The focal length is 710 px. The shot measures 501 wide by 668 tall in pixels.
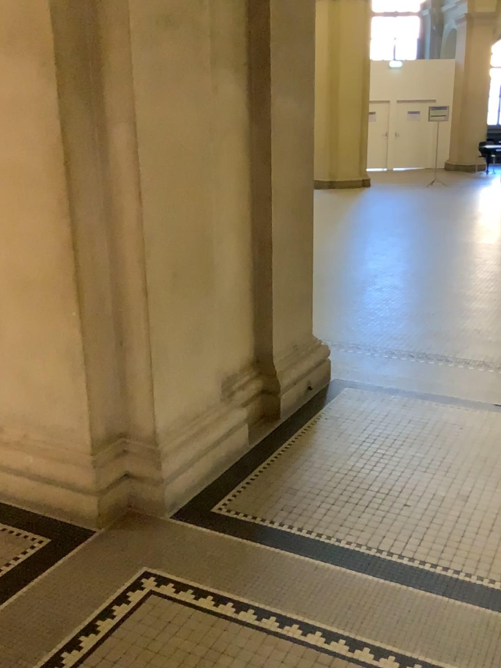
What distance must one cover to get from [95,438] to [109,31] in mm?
1509

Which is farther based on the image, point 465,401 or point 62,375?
point 465,401

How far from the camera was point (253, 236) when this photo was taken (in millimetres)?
3676

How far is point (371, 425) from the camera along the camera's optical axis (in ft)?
12.1

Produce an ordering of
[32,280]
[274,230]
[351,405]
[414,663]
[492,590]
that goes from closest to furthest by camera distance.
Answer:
[414,663] < [492,590] < [32,280] < [274,230] < [351,405]

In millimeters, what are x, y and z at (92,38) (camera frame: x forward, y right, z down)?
(2492, -550, -1027)

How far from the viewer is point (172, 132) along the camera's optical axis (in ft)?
9.14

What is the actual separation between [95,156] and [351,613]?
5.94 ft

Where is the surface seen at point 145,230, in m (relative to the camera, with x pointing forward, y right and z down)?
(2.75, -0.40, -0.40)

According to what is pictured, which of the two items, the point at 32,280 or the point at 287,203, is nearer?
the point at 32,280

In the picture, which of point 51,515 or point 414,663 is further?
point 51,515

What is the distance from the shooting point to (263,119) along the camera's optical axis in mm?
3538

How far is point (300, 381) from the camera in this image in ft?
12.8

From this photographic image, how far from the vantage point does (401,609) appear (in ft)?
7.50

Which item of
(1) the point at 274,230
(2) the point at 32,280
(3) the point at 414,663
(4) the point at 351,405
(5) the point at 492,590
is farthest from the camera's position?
(4) the point at 351,405

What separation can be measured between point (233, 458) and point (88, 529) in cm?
79

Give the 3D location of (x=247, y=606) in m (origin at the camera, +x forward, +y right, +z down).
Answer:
(2.32, -0.01, 0.89)

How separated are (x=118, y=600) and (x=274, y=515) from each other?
0.73 meters

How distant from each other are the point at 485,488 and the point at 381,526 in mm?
561

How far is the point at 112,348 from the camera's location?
112 inches

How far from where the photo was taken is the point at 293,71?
3.53m

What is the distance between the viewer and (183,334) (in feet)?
9.99

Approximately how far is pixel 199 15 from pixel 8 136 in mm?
926
